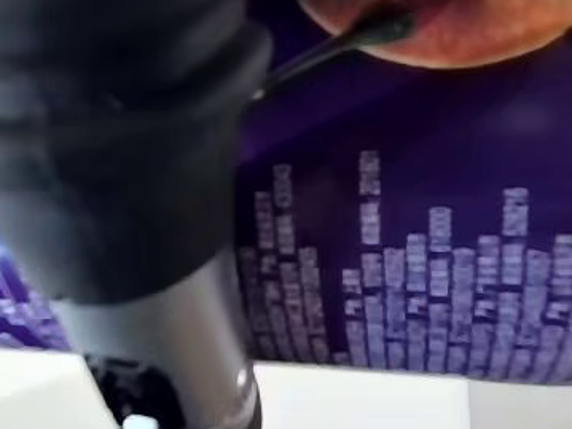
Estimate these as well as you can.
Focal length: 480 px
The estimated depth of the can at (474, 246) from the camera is 75 millimeters.
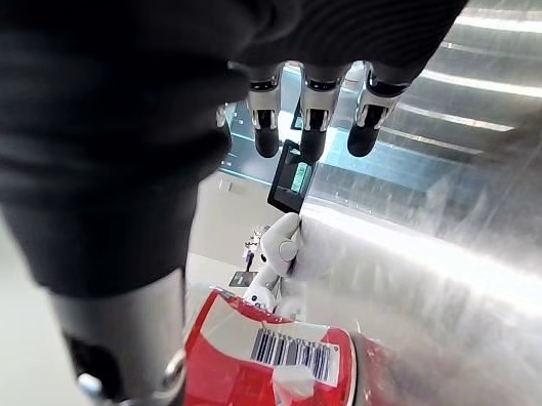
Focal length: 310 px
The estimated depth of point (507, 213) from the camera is 113 millimeters.
